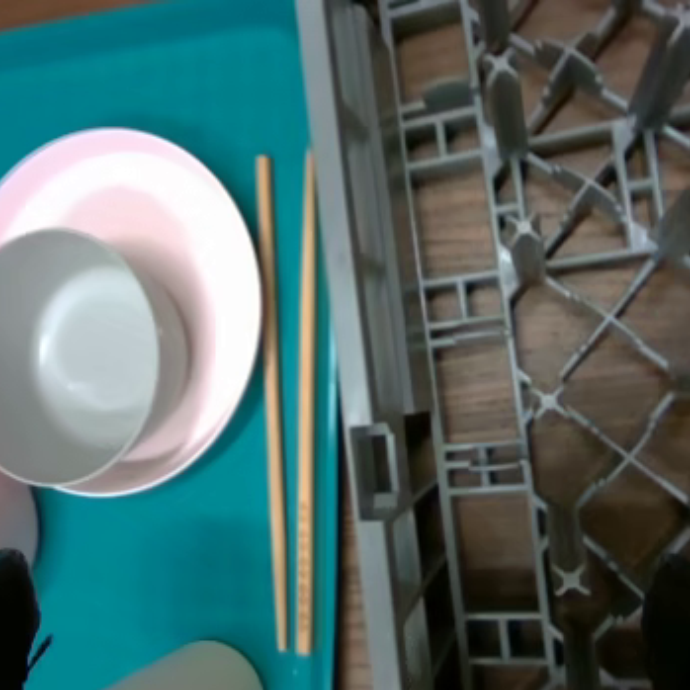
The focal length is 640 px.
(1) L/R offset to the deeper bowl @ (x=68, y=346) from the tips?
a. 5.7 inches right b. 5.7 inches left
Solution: b. 5.7 inches left
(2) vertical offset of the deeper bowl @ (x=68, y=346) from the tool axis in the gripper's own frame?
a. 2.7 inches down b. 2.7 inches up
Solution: a. 2.7 inches down
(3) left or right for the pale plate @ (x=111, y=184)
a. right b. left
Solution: b. left
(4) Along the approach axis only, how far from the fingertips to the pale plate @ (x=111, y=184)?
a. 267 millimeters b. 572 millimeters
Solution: a. 267 millimeters
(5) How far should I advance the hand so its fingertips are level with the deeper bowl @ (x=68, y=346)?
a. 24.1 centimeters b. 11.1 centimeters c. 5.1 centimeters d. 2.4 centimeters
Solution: a. 24.1 centimeters
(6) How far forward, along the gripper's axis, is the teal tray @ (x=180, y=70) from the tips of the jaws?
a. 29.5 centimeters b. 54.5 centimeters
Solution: a. 29.5 centimeters
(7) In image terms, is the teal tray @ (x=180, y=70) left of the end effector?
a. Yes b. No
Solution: a. Yes
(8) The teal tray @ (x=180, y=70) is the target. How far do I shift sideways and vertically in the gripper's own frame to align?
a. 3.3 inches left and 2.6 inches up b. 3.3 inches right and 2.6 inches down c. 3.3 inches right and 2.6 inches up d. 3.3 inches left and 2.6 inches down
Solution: a. 3.3 inches left and 2.6 inches up
